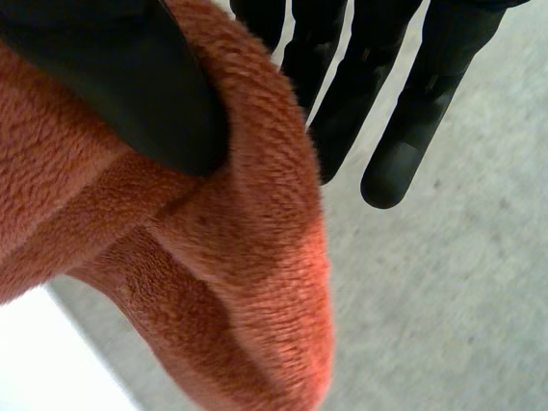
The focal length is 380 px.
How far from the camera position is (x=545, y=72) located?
0.62 metres

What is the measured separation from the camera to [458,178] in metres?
0.61

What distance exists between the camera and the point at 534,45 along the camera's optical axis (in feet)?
2.05

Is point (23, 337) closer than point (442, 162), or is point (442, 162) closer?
point (23, 337)

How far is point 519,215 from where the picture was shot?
60.4 cm

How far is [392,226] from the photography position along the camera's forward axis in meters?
0.61

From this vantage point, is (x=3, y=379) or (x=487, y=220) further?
(x=487, y=220)

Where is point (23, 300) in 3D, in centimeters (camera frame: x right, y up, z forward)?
(-36.8, -14.0, 55.0)

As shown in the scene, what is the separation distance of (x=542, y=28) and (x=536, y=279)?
0.41 m

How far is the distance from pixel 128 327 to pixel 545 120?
0.76 m

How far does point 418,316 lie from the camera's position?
0.60 meters

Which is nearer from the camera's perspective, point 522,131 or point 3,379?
point 3,379

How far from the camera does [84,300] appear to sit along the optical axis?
623mm

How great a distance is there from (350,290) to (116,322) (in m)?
0.38

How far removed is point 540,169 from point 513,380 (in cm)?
33.0

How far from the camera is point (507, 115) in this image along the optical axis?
0.62 metres

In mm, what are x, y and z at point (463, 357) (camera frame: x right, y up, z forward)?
(291, -234, 590)

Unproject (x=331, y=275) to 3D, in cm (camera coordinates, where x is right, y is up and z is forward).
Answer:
(9.2, -11.2, 60.9)

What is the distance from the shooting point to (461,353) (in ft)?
1.94

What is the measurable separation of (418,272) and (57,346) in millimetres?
553

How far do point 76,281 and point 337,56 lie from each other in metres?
0.58
